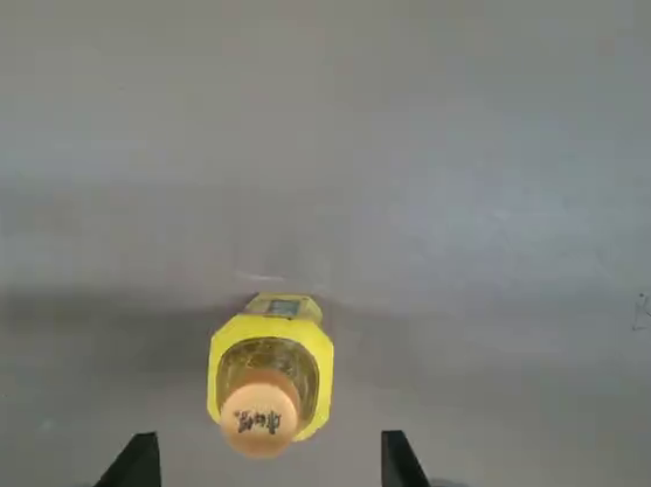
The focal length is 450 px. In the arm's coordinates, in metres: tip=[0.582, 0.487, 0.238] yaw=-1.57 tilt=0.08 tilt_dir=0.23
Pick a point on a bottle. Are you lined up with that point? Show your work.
Bottle: pixel (270, 383)
Going straight down, the gripper lands at: (274, 435)
Offset right in the picture: about -0.002 m
Offset up in the picture: about 0.017 m
Picture right, in the arm's axes = (cos(yaw), sin(yaw)) = (cos(-1.57), sin(-1.57)) = (0.001, -1.000)
Picture up, in the arm's axes = (-sin(yaw), cos(yaw)) = (1.000, 0.001)
Move = offset right * picture right + offset up * picture up = -0.002 * (0.001, -1.000) + 0.017 * (1.000, 0.001) = (0.017, 0.002) m
Target = tip + move = (0.582, 0.487) + (0.017, 0.002) = (0.599, 0.489) m
Distance to move = sqrt(0.017^2 + 0.002^2) = 0.017 m
Lined up (within 0.02 m)? 0.017 < 0.02, so yes
